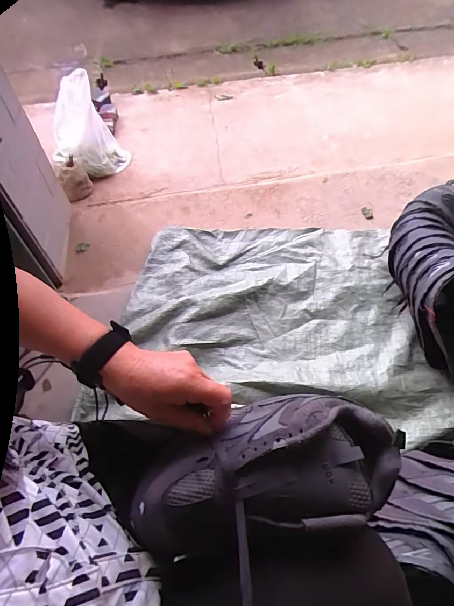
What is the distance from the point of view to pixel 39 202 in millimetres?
954

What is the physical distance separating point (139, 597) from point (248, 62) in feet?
7.270

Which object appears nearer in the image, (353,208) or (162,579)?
(162,579)

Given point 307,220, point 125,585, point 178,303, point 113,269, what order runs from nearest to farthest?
point 125,585 → point 178,303 → point 113,269 → point 307,220

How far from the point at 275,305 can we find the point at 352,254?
11.48 inches

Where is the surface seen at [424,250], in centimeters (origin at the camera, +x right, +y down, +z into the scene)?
(45.0, -11.9, 82.6)

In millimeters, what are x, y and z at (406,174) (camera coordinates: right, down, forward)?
(629, -452, 1272)

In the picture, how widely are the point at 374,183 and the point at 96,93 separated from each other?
4.030 ft

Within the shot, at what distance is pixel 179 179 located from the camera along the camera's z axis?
1.262 metres

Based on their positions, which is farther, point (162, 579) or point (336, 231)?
point (336, 231)

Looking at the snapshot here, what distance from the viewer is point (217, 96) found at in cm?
163.5

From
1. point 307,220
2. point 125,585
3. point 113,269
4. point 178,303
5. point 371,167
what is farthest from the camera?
point 371,167

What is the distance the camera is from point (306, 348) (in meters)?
0.887

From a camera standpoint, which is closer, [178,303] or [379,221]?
[178,303]

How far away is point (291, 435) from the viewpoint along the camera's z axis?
320mm

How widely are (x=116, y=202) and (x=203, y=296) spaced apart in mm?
521

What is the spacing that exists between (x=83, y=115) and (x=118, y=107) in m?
0.427

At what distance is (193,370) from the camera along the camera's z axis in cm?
35.5

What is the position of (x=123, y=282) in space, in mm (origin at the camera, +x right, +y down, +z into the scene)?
(-283, -55, 994)

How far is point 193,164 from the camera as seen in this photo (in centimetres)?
140.5

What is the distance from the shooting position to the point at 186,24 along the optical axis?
6.199 ft

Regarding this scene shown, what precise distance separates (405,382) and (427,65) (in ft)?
5.962

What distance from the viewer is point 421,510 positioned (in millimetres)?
596
